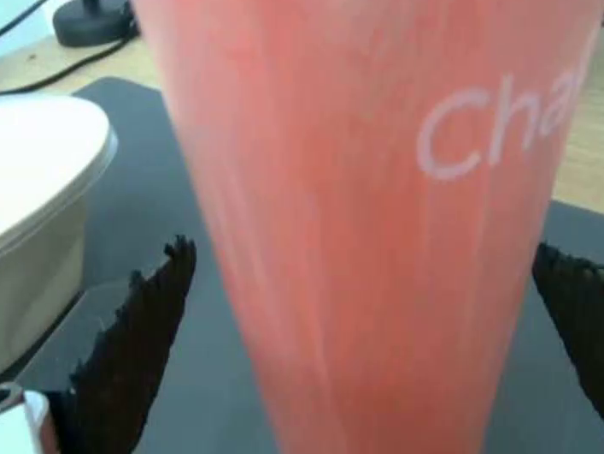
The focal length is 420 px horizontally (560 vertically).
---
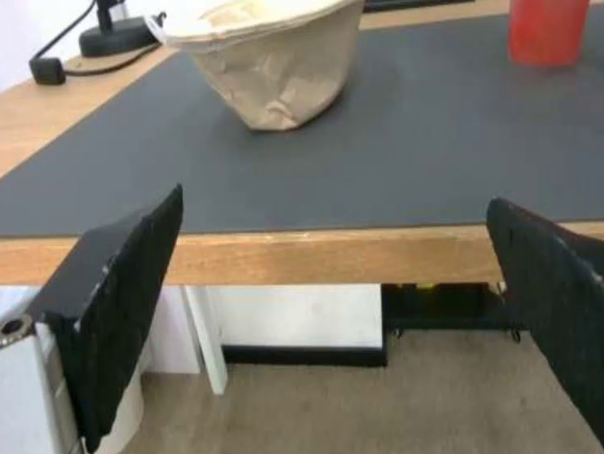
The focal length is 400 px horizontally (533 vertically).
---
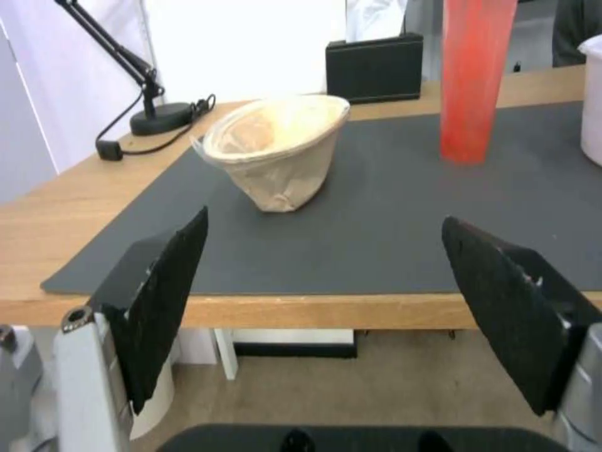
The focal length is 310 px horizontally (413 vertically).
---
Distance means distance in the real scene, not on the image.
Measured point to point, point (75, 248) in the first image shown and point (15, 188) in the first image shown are 0.05m apart.
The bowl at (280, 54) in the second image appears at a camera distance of 0.25m.
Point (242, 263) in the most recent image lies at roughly 0.28m from the camera.
